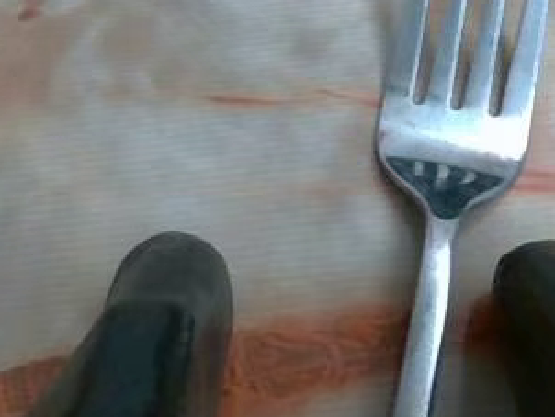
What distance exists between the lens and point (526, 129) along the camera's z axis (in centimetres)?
11.6

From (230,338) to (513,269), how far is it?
0.131 feet

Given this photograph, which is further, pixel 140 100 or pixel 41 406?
pixel 140 100

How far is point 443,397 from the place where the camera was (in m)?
0.100

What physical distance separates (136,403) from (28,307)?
0.164 ft

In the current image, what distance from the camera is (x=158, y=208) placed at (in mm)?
114

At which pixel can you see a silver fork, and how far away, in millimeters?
(438, 210), 108 millimeters

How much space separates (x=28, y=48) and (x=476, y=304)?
0.089 meters

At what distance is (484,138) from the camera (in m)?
0.116

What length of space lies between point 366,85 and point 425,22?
0.055 ft

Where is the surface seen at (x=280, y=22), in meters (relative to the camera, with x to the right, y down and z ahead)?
(0.000, -0.033, 0.133)

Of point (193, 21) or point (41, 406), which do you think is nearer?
point (41, 406)

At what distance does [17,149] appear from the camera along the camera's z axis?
4.76 inches

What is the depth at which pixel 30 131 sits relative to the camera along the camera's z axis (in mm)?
123

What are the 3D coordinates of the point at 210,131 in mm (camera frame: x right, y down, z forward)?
(-11, -12, 121)

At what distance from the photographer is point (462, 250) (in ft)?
0.357

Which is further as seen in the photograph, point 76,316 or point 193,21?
point 193,21

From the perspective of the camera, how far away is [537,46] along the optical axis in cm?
12.4
